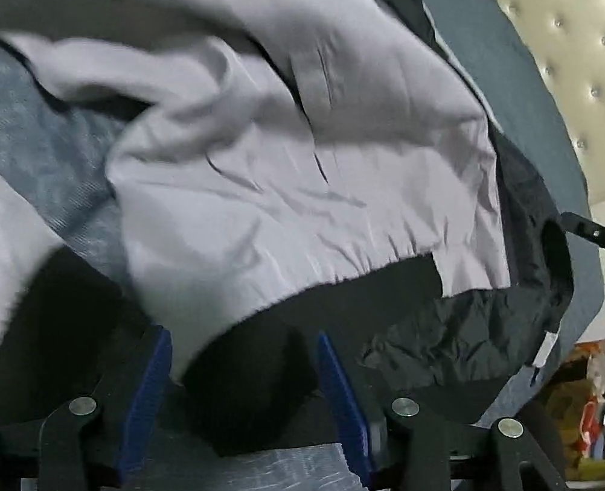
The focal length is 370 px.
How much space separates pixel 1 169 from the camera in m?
0.138

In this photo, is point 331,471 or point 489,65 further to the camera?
point 489,65

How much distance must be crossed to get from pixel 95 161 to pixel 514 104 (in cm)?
70.5

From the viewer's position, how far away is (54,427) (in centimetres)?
5.7

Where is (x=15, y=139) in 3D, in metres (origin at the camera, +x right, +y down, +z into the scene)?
(-0.146, -0.056, 0.144)

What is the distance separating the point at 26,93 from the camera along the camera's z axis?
15.0cm

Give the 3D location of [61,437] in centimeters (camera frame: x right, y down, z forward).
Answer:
(-4.6, 3.9, 5.5)

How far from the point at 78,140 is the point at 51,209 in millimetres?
41

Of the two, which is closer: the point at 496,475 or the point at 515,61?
the point at 496,475

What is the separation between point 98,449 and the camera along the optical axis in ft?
0.187

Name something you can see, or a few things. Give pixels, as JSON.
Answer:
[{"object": "cream tufted headboard", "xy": [604, 35]}]

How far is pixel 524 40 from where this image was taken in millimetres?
766

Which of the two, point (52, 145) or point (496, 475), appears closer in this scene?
point (496, 475)

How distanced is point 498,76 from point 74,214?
725 mm

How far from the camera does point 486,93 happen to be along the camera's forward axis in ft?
1.746

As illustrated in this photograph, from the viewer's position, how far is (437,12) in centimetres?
53.0

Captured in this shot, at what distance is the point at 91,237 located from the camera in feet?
0.519

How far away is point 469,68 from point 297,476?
612mm
